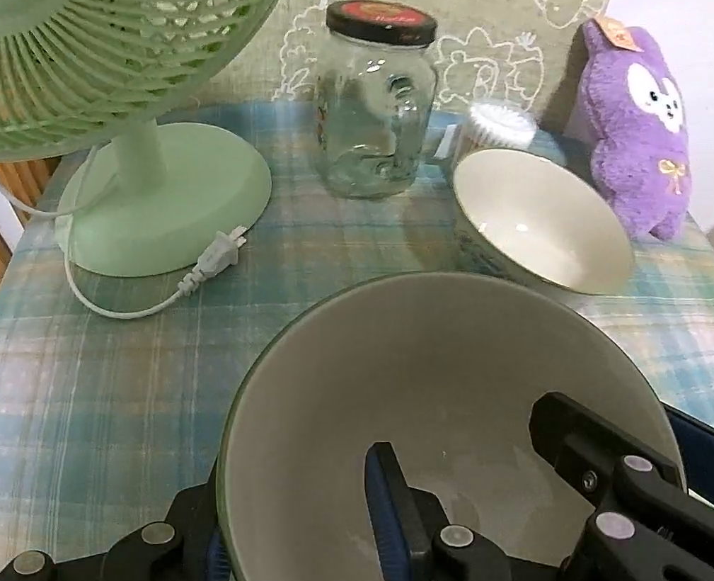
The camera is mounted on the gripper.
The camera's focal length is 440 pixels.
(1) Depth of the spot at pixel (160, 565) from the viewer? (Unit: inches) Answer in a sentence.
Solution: Along the camera's viewing axis, the spot at pixel (160, 565) is 2.3 inches out.
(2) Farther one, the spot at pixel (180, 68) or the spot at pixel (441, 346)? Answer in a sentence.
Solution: From the camera's viewpoint, the farther of the spot at pixel (180, 68) and the spot at pixel (441, 346) is the spot at pixel (180, 68).
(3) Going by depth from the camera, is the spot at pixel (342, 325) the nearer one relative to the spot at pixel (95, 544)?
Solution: Yes.
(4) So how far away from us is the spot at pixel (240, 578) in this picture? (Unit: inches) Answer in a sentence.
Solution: The spot at pixel (240, 578) lies at roughly 2.6 inches from the camera.
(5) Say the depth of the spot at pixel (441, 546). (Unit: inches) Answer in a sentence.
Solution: From the lens, the spot at pixel (441, 546) is about 2.7 inches away.
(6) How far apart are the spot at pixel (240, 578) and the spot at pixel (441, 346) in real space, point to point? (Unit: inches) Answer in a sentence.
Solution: From the spot at pixel (240, 578) to the spot at pixel (441, 346) it is 3.6 inches.
